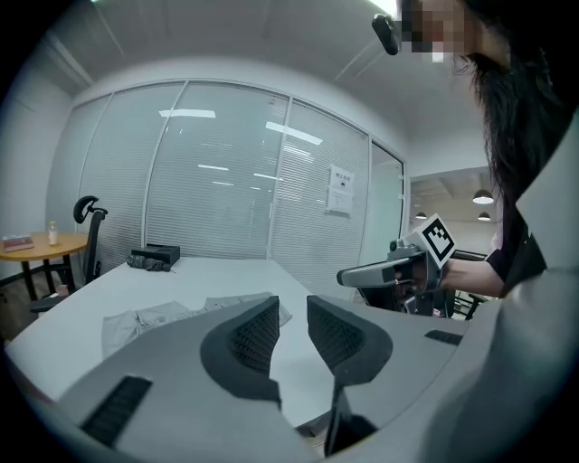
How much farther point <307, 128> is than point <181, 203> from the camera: 26.7 cm.
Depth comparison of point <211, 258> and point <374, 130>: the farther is point <374, 130>.
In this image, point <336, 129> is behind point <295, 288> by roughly 60.6 cm.
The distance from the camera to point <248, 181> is 103.5 cm.
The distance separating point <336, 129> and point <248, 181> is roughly 113.5 cm.
